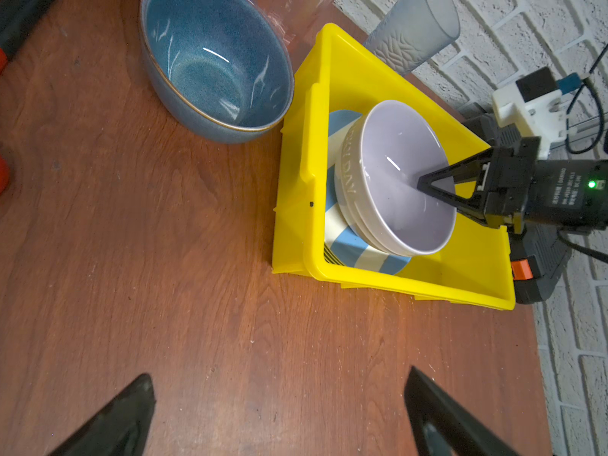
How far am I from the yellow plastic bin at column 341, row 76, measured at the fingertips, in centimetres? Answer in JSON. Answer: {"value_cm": 32.0}
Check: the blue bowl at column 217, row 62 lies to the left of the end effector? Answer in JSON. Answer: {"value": true}
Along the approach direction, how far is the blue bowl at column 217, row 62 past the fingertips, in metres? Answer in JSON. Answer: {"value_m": 0.279}
